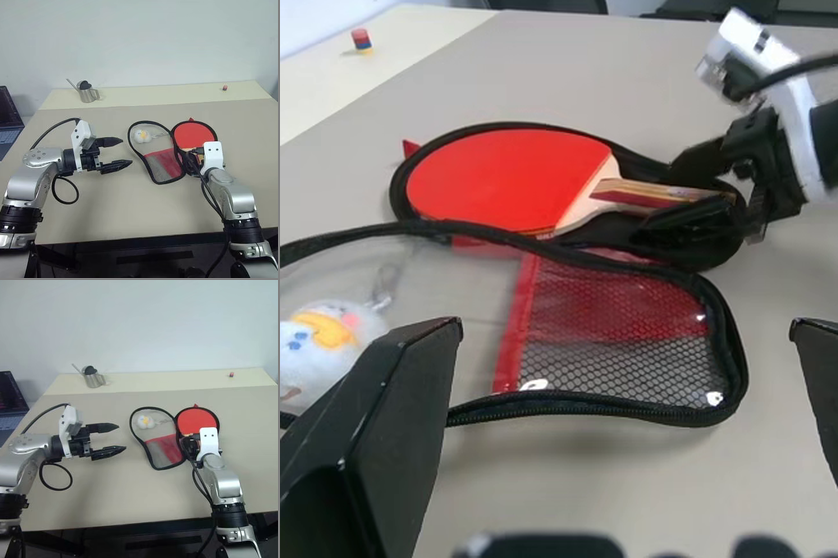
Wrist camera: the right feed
Is the open case at (x=600, y=355) nearer to the point the photo was taken from than pixel (x=731, y=505)? Return a boolean.
False
From the viewpoint of this shot, is pixel (x=496, y=445) under 0.091 m away? Return a boolean.
False
Can you tell me which is farther away, pixel (x=814, y=309) or pixel (x=401, y=271)? Use a full sentence.
Of the pair pixel (x=814, y=309) and pixel (x=401, y=271), the one farther out is pixel (x=401, y=271).
Find the distance between the open case at (x=600, y=355) and pixel (x=401, y=271). Use a full sentence.
The open case at (x=600, y=355) and pixel (x=401, y=271) sit about 0.143 m from each other.
What's the camera depth reading for pixel (x=757, y=330)? Use a full sentence.
As far as I can tell, pixel (x=757, y=330) is 0.260 m from the camera.
